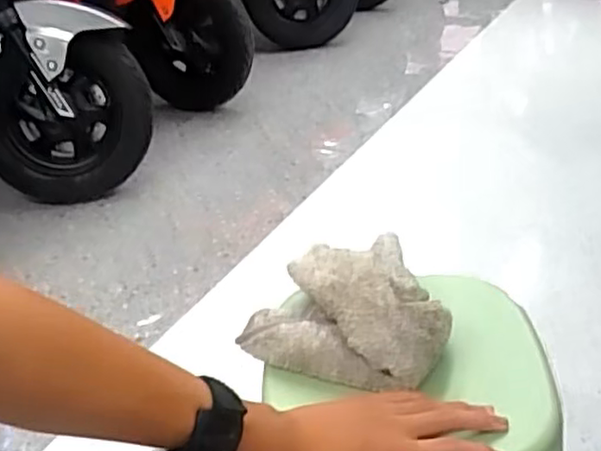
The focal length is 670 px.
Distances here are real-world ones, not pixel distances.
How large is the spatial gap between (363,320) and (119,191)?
1.19 meters

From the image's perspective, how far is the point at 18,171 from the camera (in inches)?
61.84

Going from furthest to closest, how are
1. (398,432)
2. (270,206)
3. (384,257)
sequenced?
1. (270,206)
2. (384,257)
3. (398,432)

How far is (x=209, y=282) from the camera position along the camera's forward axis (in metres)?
1.31

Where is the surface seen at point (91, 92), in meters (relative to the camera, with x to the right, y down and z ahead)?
(-0.505, -0.320, 1.608)

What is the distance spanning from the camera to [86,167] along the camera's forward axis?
5.258ft

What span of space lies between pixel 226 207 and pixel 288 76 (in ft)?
3.31

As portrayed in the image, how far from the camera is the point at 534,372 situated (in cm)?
59.0

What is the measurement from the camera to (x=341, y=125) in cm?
197.3

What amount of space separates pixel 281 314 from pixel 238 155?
3.954 ft

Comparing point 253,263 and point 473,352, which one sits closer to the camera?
point 473,352

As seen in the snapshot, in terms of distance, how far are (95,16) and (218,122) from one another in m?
0.64

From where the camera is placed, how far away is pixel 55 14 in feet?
4.69

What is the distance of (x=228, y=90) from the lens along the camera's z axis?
6.759ft

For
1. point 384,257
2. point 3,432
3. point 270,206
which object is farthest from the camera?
point 270,206

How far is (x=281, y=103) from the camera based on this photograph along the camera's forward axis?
2.14 metres

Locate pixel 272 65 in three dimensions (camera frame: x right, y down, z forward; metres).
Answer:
(-0.104, -0.589, 2.477)

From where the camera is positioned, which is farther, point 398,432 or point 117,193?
point 117,193

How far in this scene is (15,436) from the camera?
0.96 meters

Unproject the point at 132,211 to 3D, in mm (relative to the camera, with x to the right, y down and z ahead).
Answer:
(-388, -33, 1544)

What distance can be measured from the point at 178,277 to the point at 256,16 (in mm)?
1590

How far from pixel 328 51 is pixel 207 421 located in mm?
2334

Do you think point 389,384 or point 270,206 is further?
point 270,206
